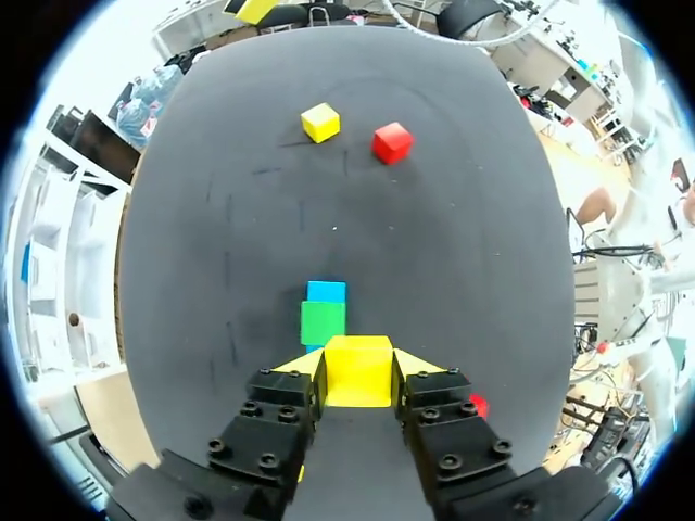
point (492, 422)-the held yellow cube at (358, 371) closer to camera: held yellow cube at (358, 371)
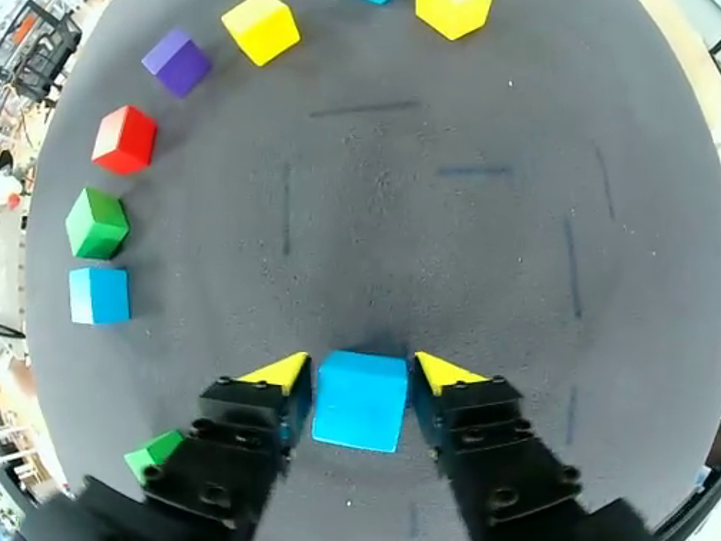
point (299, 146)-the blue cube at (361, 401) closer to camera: blue cube at (361, 401)
